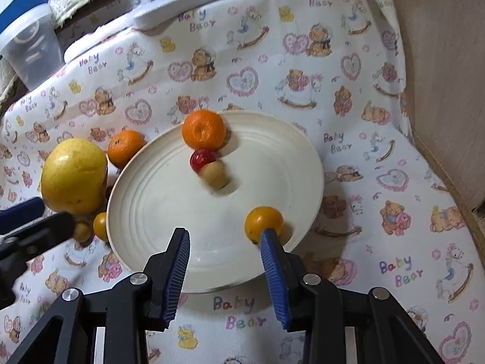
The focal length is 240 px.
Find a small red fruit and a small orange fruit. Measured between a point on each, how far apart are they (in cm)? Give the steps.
Small red fruit: at (201, 158), depth ≈ 22.2 cm
Small orange fruit: at (203, 130), depth ≈ 23.1 cm
Gap across the image ≈ 2.9 cm
Depth gap = 23.1 − 22.2 = 0.9 cm
Total distance = √(gap across the image² + depth gap²) = √(2.9² + 0.9²) = 3.0 cm
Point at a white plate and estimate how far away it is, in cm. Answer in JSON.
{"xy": [273, 163], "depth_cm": 21.5}
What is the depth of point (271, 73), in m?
0.24
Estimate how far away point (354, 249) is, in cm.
15.6
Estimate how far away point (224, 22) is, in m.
0.21
